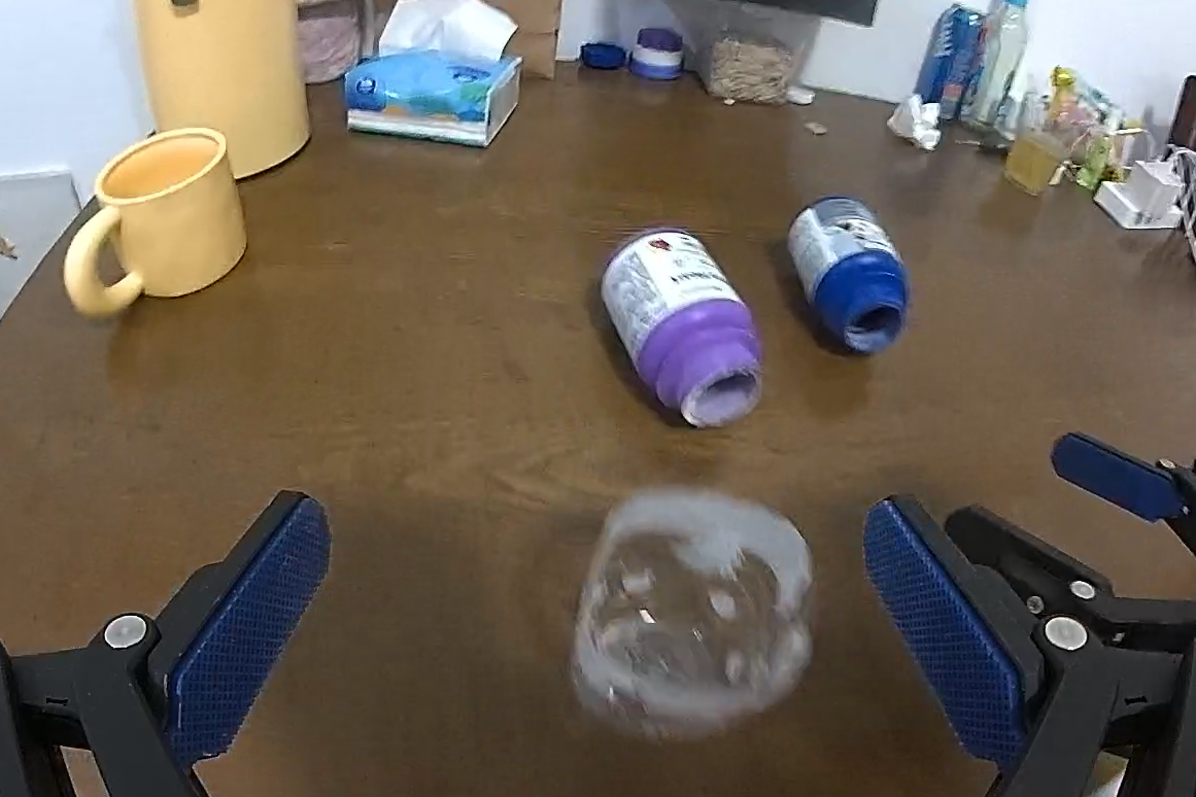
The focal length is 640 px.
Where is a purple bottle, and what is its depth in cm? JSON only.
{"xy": [681, 320], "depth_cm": 29.1}
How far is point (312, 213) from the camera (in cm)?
42.3
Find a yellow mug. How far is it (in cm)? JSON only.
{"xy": [172, 213], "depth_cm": 31.0}
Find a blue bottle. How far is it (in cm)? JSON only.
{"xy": [847, 265], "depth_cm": 34.8}
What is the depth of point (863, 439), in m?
0.321
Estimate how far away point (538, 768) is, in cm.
18.6
